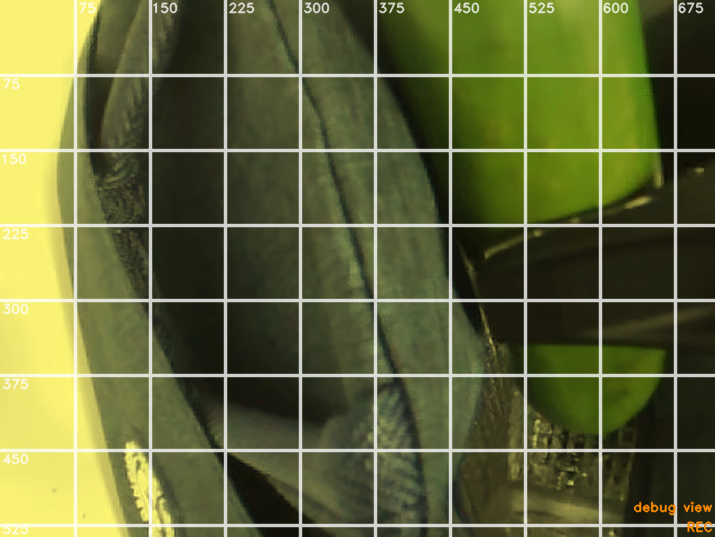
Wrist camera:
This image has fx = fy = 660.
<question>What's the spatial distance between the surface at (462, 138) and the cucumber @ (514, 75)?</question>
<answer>1.0 cm.</answer>
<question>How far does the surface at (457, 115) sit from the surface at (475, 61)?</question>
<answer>0.7 cm.</answer>
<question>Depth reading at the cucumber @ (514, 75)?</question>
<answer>7.2 cm.</answer>
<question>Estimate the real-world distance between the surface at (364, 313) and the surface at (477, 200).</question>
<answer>2.1 cm.</answer>
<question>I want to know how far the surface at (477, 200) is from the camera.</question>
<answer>8.3 cm.</answer>
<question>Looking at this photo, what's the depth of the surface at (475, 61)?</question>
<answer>7.2 cm.</answer>
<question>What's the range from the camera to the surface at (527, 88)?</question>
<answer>7.3 cm.</answer>
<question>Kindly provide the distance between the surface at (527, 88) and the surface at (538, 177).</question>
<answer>1.1 cm.</answer>
